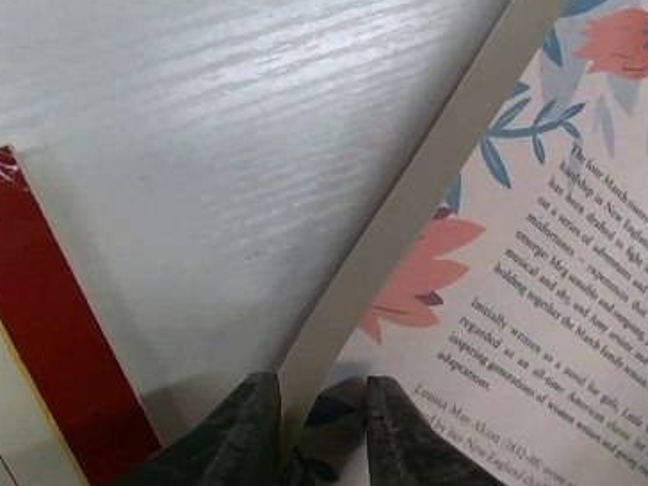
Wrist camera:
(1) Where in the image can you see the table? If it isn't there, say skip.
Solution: <130, 56>
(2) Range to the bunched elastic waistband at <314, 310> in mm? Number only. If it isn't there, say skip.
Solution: skip
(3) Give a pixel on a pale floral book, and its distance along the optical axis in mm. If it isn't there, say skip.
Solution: <629, 267>, 163 millimeters
